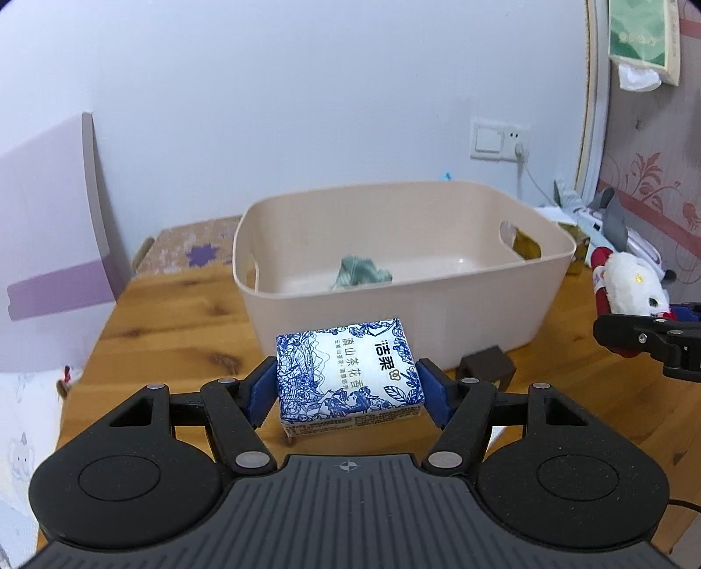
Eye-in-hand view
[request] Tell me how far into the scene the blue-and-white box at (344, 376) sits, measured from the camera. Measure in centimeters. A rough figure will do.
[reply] 14 cm.
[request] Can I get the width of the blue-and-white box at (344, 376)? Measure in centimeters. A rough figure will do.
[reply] 6 cm.
